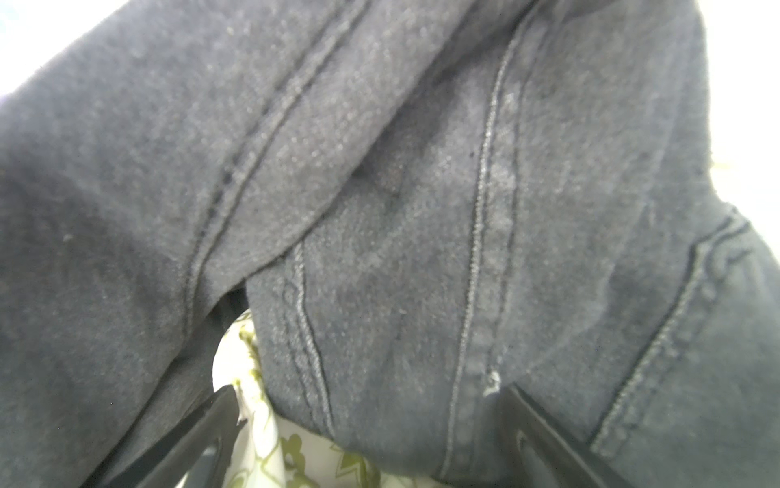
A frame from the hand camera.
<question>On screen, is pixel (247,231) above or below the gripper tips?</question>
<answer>above</answer>
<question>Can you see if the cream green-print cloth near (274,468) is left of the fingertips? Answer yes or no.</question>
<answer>yes</answer>
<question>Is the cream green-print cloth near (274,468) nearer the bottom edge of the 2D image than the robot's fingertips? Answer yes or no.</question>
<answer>yes</answer>
